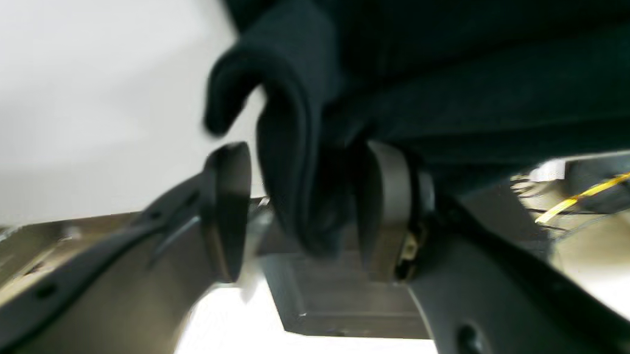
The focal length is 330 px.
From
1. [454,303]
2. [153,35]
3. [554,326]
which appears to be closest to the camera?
[554,326]

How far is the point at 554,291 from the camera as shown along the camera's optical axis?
0.058 meters

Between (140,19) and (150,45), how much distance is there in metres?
0.010

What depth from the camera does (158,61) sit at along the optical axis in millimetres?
141

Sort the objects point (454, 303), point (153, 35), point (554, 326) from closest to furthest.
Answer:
point (554, 326) < point (454, 303) < point (153, 35)

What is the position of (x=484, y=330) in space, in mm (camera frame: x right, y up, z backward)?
(35, -32, -68)

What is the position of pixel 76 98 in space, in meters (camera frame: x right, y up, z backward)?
(-0.116, 0.038, -0.160)

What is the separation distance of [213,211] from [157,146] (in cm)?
9.7

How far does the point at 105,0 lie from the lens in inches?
5.22

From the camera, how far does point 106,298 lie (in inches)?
2.42

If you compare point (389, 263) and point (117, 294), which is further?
point (389, 263)

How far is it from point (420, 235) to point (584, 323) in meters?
0.038

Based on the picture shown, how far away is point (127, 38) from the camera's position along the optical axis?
0.454 ft

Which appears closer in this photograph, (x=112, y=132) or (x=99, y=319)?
(x=99, y=319)

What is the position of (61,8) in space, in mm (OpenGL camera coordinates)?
(-107, 71, -138)

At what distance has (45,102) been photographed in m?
0.165

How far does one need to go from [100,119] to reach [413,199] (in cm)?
15.7

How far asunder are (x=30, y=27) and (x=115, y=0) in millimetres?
50

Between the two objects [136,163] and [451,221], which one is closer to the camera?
[451,221]

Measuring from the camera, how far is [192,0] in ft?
0.412

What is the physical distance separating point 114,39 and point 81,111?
0.046m

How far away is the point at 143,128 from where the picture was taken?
160 mm

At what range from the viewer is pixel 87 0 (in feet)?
0.440
